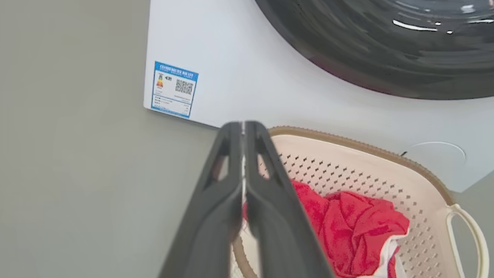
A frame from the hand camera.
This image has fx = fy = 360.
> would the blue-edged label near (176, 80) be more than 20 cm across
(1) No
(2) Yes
1
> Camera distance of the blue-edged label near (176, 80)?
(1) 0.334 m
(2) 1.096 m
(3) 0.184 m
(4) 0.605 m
4
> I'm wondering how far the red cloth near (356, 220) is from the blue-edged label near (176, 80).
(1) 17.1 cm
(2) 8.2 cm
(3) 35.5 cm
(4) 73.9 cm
3
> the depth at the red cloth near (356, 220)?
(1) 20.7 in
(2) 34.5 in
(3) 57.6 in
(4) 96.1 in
1
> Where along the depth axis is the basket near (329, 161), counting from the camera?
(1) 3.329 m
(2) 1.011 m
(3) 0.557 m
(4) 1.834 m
3
